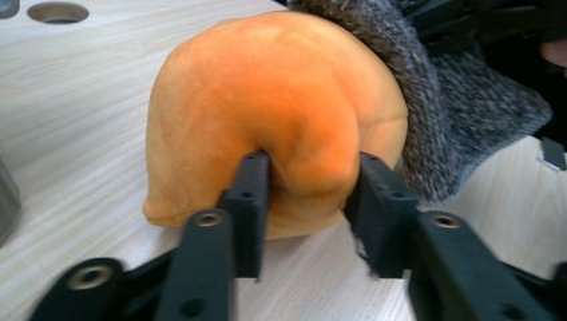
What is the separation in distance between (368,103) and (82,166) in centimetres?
16.9

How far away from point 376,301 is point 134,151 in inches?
6.83

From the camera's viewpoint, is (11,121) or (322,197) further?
(11,121)

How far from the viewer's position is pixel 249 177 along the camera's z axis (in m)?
0.083

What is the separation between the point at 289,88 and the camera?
0.339 ft

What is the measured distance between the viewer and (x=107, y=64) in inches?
9.56

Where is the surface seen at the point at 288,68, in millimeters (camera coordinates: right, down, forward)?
(2, -34, 107)

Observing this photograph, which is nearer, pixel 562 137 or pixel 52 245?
pixel 52 245

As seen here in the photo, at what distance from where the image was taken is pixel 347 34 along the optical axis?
0.121 m

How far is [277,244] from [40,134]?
0.542 ft

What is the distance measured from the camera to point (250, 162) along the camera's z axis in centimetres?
9.1

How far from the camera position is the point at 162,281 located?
67 mm

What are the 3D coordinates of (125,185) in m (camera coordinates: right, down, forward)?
(-0.095, 0.015, 0.172)

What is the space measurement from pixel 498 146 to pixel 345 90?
0.097 metres

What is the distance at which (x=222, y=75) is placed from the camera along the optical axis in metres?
0.094

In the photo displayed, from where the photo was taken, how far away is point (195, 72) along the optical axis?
97 mm
